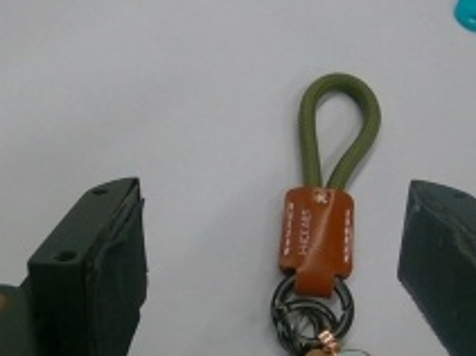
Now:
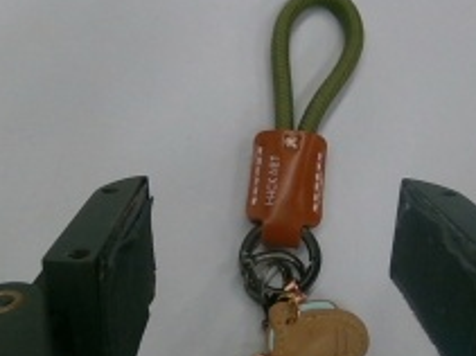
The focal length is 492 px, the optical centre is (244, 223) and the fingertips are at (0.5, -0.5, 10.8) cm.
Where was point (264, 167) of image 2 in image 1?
[296, 221]
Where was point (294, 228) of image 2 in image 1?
[326, 277]
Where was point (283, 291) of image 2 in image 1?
[316, 339]
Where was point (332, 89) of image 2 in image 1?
[357, 154]
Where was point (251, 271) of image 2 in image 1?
[284, 319]
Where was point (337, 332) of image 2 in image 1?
out of view
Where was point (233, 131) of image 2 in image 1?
[264, 191]
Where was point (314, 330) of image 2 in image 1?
out of view
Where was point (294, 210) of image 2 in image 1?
[326, 260]
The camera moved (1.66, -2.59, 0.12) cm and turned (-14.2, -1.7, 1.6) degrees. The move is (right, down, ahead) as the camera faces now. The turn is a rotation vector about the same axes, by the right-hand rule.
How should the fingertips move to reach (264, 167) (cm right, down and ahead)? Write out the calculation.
In image 1: (296, 221)
Lens distortion: small
Corrected for the turn = (296, 221) rotated by (14.2, 1.7, -1.6) degrees = (311, 94)
Parallax in y = 94 − 167 = -73 px
Pixels from centre = 94 − 223 = -129 px
Depth = (focal length × move down − pixels from centre × move ahead) ÷ parallax = (492 × (-2.59) − (-129) × 0.12) ÷ (-73) = (-1274.28 − (-15.48)) ÷ (-73) = -1258.8 ÷ (-73) = 17.2 cm
Right of the camera = (x − centre x) × depth ÷ focal length = (264 − 244) × 17.2 ÷ 492 = 0.7 cm
Down from the camera = (y − centre y) × depth ÷ focal length = (167 − 223) × 17.2 ÷ 492 = -2.0 cm
From the fingertips = (right, down, depth) − fingertips = (0.7, -2.0, 17.2) − (0.5, -0.5, 10.8) = (0.2, -1.5, 6.4) cm
Between the fingers? no
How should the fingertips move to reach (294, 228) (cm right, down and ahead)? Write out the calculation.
In image 1: (326, 277)
Lens distortion: small
Corrected for the turn = (326, 277) rotated by (14.2, 1.7, -1.6) degrees = (341, 152)
Parallax in y = 152 − 228 = -76 px
Pixels from centre = 152 − 223 = -71 px
Depth = (focal length × move down − pixels from centre × move ahead) ÷ parallax = (492 × (-2.59) − (-71) × 0.12) ÷ (-76) = (-1274.28 − (-8.52)) ÷ (-76) = -1265.76 ÷ (-76) = 16.7 cm
Right of the camera = (x − centre x) × depth ÷ focal length = (294 − 244) × 16.7 ÷ 492 = 1.7 cm
Down from the camera = (y − centre y) × depth ÷ focal length = (228 − 223) × 16.7 ÷ 492 = 0.2 cm
From the fingertips = (right, down, depth) − fingertips = (1.7, 0.2, 16.7) − (0.5, -0.5, 10.8) = (1.2, 0.7, 5.9) cm
Between the fingers? no
